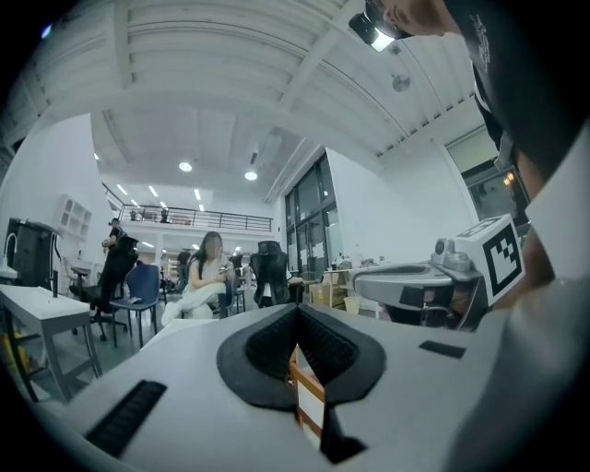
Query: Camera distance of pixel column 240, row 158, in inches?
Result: 178.6in
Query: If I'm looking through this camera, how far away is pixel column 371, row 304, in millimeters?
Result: 1982mm
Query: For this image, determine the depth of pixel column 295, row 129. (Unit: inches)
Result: 59.9in
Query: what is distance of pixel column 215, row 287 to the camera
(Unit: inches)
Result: 41.1in
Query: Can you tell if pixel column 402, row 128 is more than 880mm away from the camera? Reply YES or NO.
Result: YES
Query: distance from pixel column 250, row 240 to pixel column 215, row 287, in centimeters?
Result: 532.9cm
